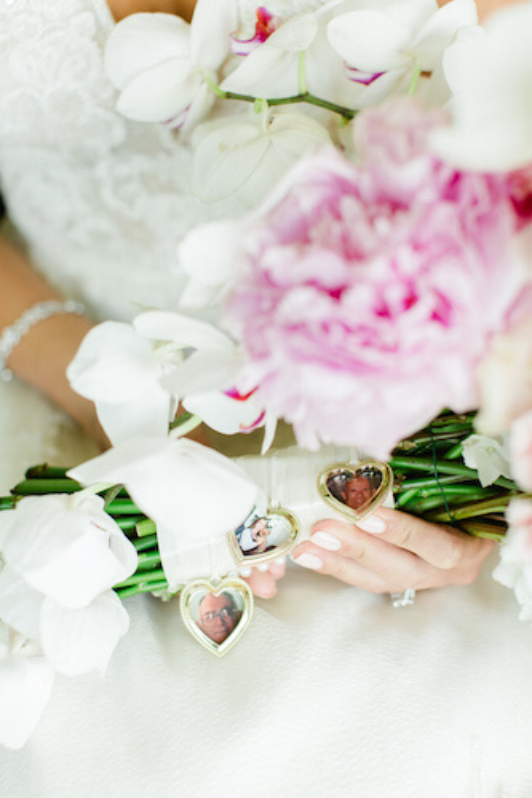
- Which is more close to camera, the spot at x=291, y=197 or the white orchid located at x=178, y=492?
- the spot at x=291, y=197
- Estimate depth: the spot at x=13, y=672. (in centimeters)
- 51.0 cm
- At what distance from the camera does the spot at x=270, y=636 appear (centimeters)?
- 62.3 cm
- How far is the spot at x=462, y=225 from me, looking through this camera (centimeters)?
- 35.5 cm
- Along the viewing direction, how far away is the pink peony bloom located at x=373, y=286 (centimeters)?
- 35.1 cm
